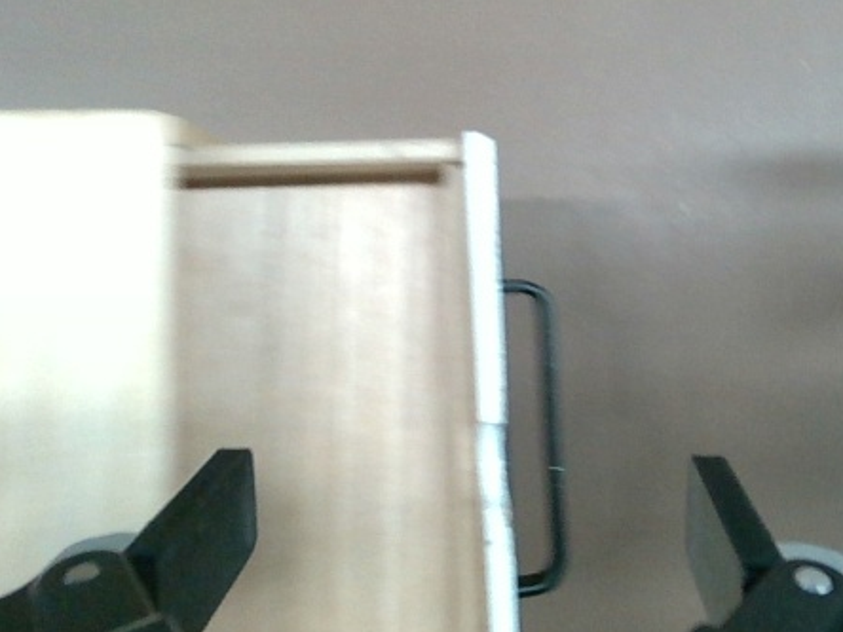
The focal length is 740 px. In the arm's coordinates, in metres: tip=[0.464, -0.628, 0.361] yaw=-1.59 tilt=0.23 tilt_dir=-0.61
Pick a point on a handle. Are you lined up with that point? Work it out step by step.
Handle: at (540, 581)
Going straight down, the gripper lands at: (449, 389)
Offset right in the image ≈ 0.067 m
Offset up in the image ≈ -0.161 m
Image right, in the arm's axes = (cos(yaw), sin(yaw)) = (cos(-1.59), sin(-1.59)) = (-0.019, -1.000)
Image up, in the arm's axes = (-sin(yaw), cos(yaw)) = (1.000, -0.019)
Move = offset right × image right + offset up × image up = 0.067 × (-0.019, -1.000) + (-0.161) × (1.000, -0.019) = (-0.162, -0.064) m
New position = tip + move = (0.464, -0.628) + (-0.162, -0.064) = (0.302, -0.692) m
Distance to move = √((-0.162)² + (-0.064)²) = 0.174 m
Lined up (within 0.02 m)? 0.174 ≥ 0.02, so no
